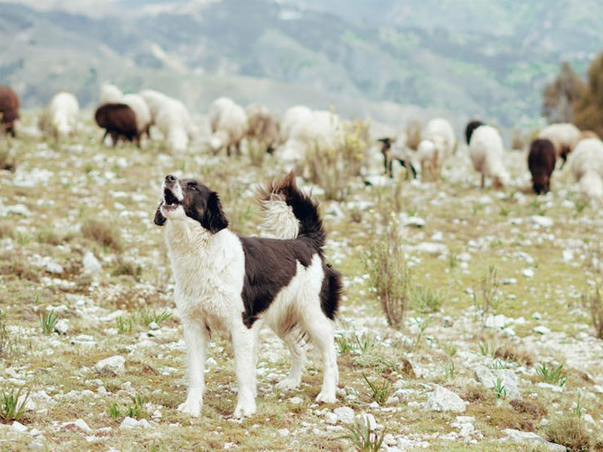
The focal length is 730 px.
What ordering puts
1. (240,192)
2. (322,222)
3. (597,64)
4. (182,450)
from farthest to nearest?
1. (597,64)
2. (240,192)
3. (322,222)
4. (182,450)

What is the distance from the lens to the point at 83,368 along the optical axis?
5492 mm

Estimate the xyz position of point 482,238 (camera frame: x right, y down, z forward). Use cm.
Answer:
(285, 20, 1138)

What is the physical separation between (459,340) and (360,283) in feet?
6.49

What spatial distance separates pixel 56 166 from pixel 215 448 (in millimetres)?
11290

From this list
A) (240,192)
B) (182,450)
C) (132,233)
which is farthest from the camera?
(240,192)

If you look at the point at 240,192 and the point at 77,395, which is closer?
the point at 77,395

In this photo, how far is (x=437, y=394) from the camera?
505cm

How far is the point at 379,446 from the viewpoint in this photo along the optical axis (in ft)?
12.8

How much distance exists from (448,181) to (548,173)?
7.23ft

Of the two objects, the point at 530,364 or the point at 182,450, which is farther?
the point at 530,364

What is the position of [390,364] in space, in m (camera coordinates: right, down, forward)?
(0.72, 1.13, 5.92)

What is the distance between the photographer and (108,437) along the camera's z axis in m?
4.08

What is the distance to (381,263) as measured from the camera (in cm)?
742

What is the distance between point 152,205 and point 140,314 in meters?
5.37

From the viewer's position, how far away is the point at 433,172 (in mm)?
15958

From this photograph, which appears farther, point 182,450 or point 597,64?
point 597,64

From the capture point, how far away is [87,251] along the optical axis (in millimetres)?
9130

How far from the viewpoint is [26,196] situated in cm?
1197

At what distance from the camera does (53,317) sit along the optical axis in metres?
6.32

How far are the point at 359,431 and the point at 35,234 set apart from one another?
683 cm

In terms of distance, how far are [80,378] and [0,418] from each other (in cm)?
101

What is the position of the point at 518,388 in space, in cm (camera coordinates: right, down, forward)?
(168, 126, 560)
